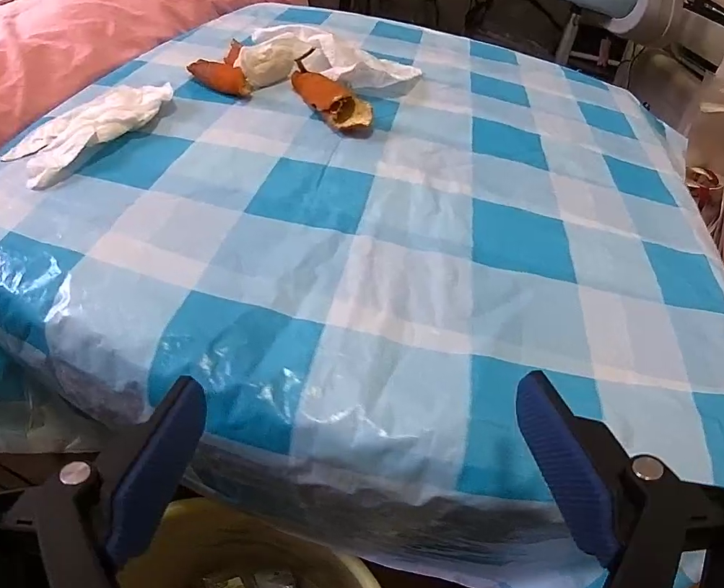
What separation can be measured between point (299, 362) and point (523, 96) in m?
0.34

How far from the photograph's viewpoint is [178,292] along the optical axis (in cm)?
16.6

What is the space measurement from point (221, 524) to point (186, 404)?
0.28 metres

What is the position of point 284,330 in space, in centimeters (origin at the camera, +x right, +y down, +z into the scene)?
(-2.8, 1.3, 16.2)

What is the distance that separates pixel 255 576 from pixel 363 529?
304 mm

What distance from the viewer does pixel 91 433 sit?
0.852ft

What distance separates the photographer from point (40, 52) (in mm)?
264

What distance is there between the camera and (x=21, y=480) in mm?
283

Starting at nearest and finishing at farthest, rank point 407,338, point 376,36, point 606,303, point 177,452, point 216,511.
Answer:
1. point 177,452
2. point 407,338
3. point 606,303
4. point 216,511
5. point 376,36

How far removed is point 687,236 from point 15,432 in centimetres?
46.7

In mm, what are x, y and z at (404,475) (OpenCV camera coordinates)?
(14, 60, 137)

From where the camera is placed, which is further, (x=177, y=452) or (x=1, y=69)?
(x=1, y=69)

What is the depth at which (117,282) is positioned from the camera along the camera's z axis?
16.4cm

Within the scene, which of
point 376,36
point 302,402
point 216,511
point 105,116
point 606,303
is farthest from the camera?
point 376,36

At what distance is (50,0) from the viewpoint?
1.102 ft

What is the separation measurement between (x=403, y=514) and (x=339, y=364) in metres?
0.06

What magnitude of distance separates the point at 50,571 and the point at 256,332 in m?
0.12

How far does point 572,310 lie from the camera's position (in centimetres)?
18.7

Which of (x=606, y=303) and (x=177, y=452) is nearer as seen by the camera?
(x=177, y=452)

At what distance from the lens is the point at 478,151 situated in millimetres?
275

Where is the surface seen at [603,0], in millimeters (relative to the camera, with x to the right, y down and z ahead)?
(421, -499, 559)

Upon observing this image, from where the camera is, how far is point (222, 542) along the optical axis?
36.7cm

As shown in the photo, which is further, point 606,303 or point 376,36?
point 376,36
